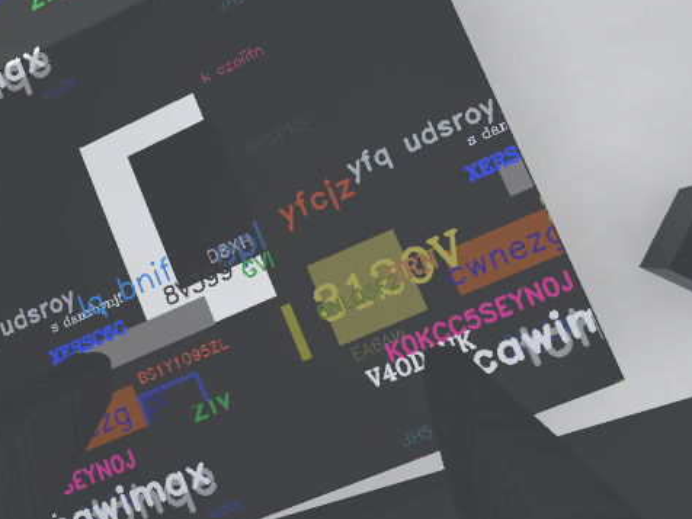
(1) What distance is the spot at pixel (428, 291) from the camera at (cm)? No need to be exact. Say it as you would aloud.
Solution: twenty-one centimetres
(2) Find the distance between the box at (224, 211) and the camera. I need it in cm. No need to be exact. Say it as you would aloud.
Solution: twenty-two centimetres
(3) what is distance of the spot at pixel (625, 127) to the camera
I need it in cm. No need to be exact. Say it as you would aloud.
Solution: twenty-three centimetres
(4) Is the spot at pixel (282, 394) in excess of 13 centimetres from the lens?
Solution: yes
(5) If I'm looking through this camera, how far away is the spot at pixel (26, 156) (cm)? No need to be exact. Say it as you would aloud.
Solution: twenty-three centimetres
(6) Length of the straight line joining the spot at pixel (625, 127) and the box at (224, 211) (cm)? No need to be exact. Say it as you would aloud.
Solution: fifteen centimetres
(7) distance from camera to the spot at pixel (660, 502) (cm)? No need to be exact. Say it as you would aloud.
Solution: twenty-three centimetres
